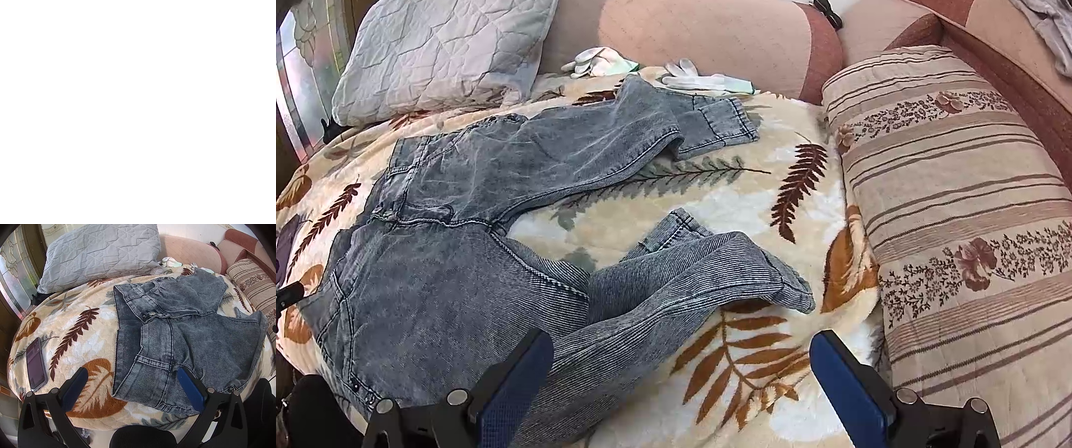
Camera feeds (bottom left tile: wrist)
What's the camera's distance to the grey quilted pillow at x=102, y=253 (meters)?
0.312 m
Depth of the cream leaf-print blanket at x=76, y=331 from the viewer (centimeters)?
24.6 cm
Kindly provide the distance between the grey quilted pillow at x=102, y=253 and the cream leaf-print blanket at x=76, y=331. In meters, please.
0.324 m
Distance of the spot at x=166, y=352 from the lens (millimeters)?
178 mm
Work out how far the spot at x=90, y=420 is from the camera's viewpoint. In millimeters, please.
140 mm
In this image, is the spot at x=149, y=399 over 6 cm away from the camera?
yes
